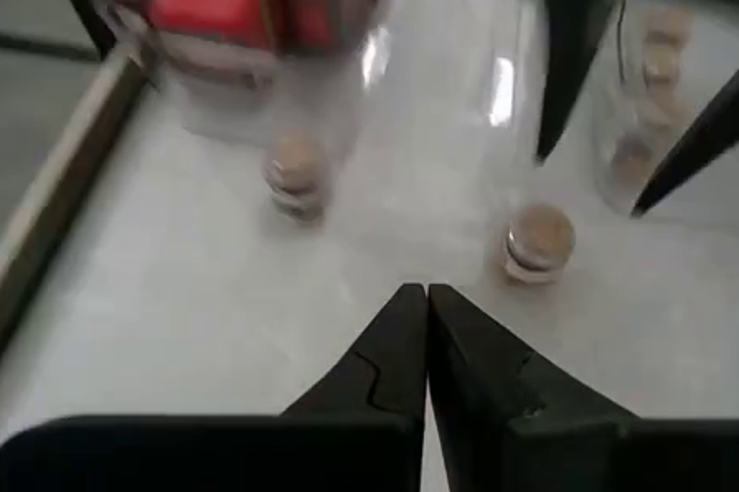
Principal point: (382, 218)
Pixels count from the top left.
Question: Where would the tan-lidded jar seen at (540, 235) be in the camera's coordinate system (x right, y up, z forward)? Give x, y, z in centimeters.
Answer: [9.4, -1.0, 31.5]

